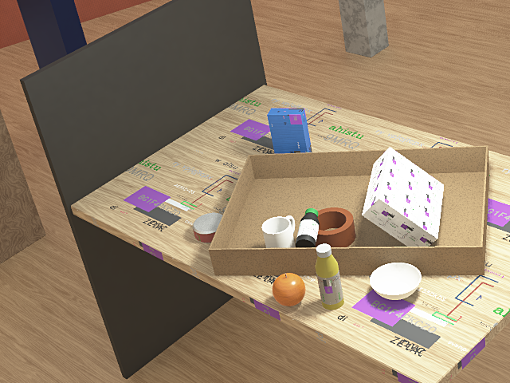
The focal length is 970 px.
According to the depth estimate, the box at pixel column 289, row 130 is 2.46 meters from the camera.
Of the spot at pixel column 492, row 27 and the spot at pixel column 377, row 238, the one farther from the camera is the spot at pixel column 492, row 27.
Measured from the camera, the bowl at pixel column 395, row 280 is 2.08 meters away.
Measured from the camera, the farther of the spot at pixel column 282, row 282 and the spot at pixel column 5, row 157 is the spot at pixel column 5, row 157.
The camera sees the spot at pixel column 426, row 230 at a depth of 2.10 meters.
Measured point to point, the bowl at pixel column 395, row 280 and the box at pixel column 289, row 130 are 0.56 meters apart.
